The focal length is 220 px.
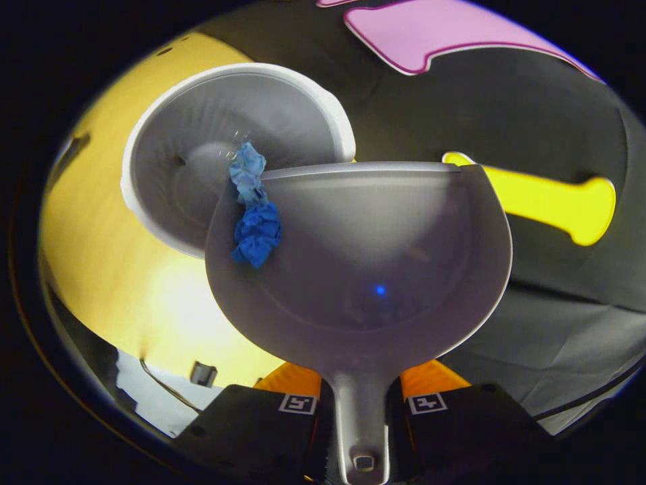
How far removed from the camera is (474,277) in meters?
0.12

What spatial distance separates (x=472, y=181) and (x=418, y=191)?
5.1cm

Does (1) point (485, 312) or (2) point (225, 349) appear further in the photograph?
(2) point (225, 349)

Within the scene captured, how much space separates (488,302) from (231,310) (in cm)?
16.1

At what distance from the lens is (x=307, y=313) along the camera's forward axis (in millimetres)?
154

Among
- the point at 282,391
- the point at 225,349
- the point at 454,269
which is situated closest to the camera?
the point at 282,391

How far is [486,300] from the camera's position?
9.9 cm

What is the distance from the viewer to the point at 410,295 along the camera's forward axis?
0.474 ft

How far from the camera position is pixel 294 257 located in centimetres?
17.0

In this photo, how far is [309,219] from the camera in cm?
17.2

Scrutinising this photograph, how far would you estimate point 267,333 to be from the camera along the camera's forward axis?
0.403 feet

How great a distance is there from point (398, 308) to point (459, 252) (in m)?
0.07

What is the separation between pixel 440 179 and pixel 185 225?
264 millimetres

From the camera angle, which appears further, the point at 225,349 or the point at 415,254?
the point at 225,349

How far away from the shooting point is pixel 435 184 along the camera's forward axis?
0.504 feet

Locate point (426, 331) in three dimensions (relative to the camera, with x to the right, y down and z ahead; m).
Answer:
(0.065, 0.066, 0.117)

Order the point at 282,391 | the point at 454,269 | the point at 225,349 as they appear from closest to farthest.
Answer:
the point at 282,391, the point at 454,269, the point at 225,349

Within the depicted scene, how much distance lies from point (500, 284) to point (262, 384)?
0.15 m

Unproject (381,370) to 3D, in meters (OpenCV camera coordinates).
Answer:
(0.029, 0.079, 0.096)

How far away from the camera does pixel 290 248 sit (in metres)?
0.17

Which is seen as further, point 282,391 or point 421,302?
point 421,302

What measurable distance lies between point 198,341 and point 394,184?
0.32 metres

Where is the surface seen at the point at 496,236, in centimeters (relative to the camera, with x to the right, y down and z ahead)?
(12.2, -0.6, 11.7)
